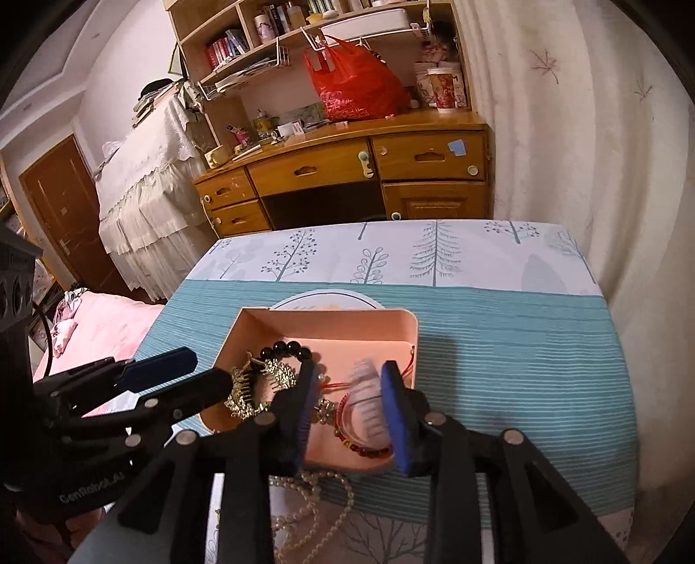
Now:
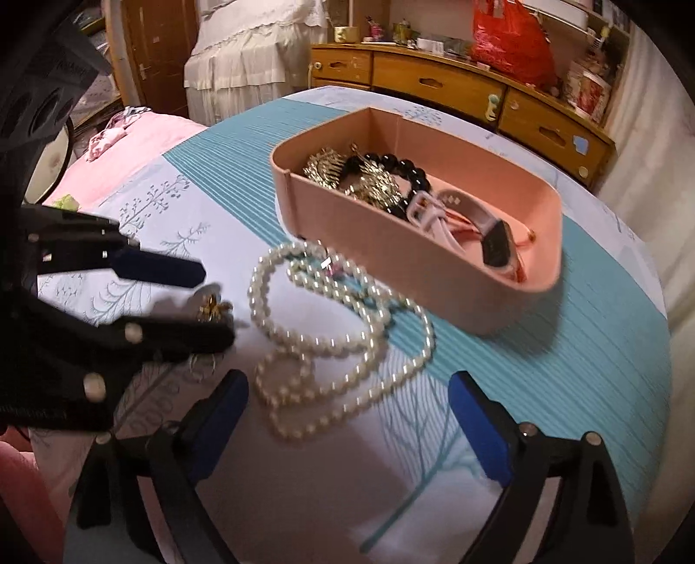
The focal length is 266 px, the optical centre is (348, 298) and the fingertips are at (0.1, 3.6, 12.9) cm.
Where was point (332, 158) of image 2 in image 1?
[239, 377]
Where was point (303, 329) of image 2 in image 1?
[276, 512]
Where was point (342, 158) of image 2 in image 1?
[246, 370]
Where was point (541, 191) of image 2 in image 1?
[401, 317]
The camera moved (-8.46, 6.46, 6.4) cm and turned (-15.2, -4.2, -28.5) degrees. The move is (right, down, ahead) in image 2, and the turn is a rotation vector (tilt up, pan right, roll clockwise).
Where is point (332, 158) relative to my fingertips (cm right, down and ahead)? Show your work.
Match in image 1: (239, 377)
Lens distortion: too large to triangulate
Depth by eye ≈ 17.9 cm
Right of the camera ≈ -1.3 cm
Down from the camera ≈ -10.5 cm
Offset = (right, down, depth) - fingertips = (-1.3, -10.5, 17.9) - (0.1, 3.6, 12.9) = (-1.4, -14.1, 5.0) cm
Between the fingers? no
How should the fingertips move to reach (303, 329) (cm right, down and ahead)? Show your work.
Match in image 1: (276, 512)
Lens distortion: too large to triangulate
Depth by eye ≈ 13.3 cm
Right of the camera = (x - centre x) * depth / focal length = (303 - 348) * 13.3 / 266 = -2.2 cm
Down from the camera = (y - centre y) * depth / focal length = (329 - 298) * 13.3 / 266 = 1.6 cm
Offset = (right, down, depth) - fingertips = (-2.2, 1.6, 13.3) - (0.1, 3.6, 12.9) = (-2.3, -2.0, 0.4) cm
Between the fingers? no
